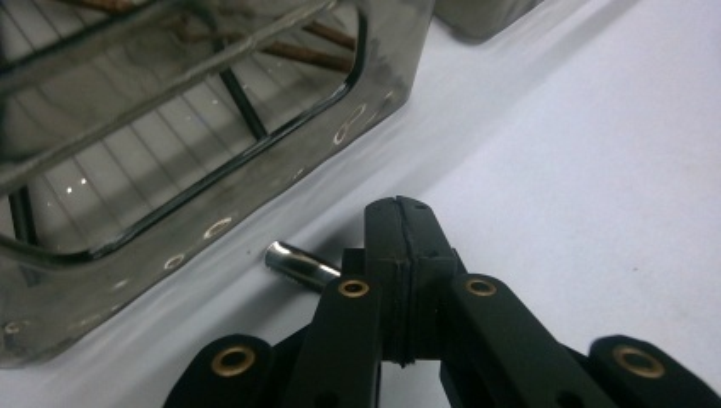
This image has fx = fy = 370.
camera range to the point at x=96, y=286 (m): 0.09
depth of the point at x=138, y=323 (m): 0.11
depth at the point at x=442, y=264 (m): 0.08
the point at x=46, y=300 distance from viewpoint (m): 0.08
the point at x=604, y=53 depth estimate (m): 0.16
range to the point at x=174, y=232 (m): 0.09
